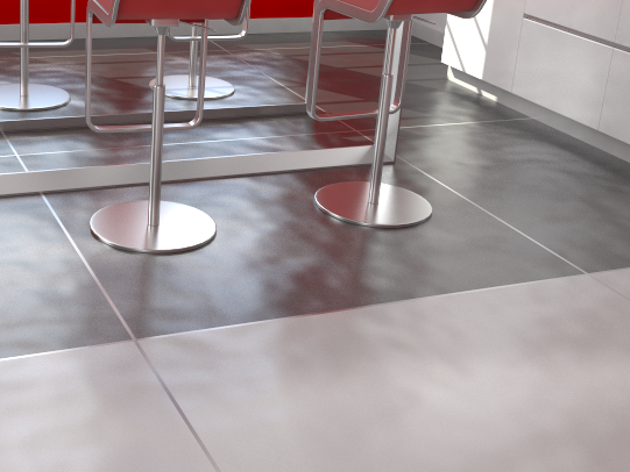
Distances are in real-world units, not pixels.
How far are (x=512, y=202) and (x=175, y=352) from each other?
67.4 inches

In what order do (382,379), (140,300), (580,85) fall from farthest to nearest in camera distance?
(580,85) > (140,300) > (382,379)

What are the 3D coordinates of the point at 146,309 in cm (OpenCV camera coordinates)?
(-47, 21, 286)

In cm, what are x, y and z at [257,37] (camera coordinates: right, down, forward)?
(-34, -119, 614)

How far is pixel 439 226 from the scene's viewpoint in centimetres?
363

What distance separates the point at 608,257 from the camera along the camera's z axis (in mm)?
3519

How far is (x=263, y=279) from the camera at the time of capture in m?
3.11

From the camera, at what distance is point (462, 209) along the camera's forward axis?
12.5 ft

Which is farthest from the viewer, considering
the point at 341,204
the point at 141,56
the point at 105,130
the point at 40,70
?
the point at 141,56

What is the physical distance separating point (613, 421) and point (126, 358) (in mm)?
1192

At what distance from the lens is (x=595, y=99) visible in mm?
4551

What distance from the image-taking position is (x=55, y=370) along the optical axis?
2.52 meters

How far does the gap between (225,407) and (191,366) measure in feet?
0.63

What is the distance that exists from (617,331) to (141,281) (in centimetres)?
136

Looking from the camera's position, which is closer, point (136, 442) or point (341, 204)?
point (136, 442)

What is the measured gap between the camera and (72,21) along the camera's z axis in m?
4.34

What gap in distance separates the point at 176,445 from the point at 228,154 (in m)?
1.99

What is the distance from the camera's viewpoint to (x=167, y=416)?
7.87 feet

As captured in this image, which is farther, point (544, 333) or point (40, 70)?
point (40, 70)

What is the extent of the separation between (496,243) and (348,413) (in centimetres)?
123

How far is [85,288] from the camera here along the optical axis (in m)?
2.94

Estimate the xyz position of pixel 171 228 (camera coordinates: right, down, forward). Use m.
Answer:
(-0.47, -0.02, 3.36)
